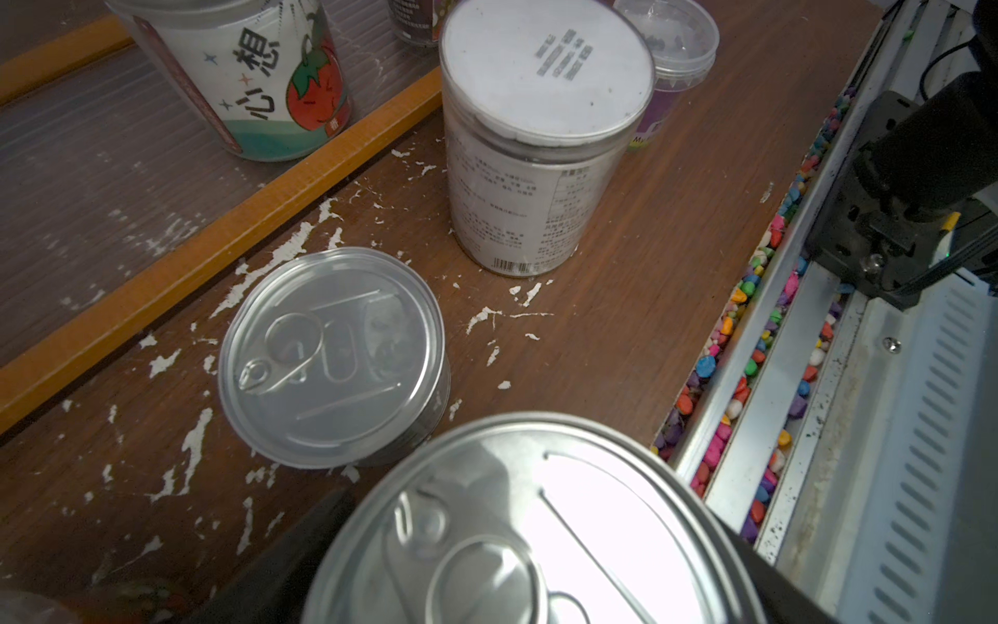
depth from camera for the silver tin
Answer in cm. Digits only.
12.4
Grasp planning: width of the silver tin? Answer in cm. Digits only.
7.5
